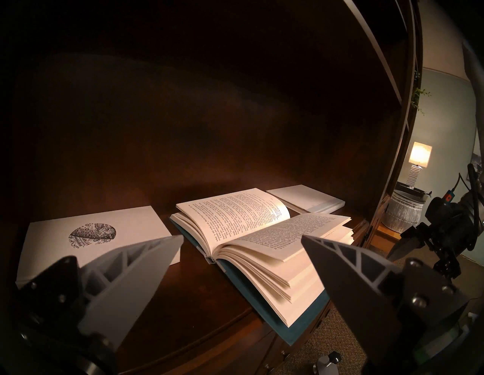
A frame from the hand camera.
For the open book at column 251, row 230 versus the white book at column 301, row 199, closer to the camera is the open book.
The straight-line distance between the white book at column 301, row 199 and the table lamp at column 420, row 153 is 2.55 meters.
